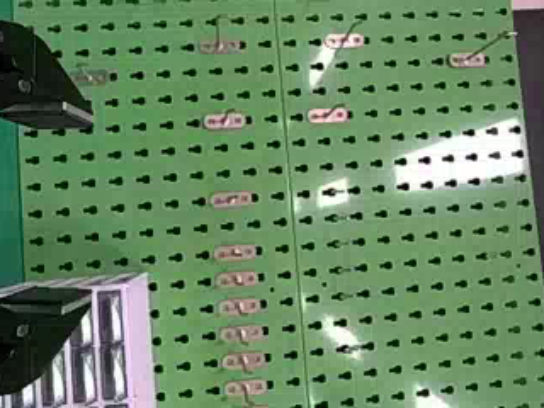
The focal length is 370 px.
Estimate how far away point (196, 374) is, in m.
0.67
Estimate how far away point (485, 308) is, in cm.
72.3
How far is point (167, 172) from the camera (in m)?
0.68
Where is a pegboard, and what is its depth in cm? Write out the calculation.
Pixel: (386, 221)
Opposite edges: (24, 204), (532, 204)
Apparent size = 532 - 24 = 508 px
Actual size: about 98.5 cm
Distance from the camera = focal length * actual size / apparent size = 370 * 98.5 / 508 = 71.7 cm
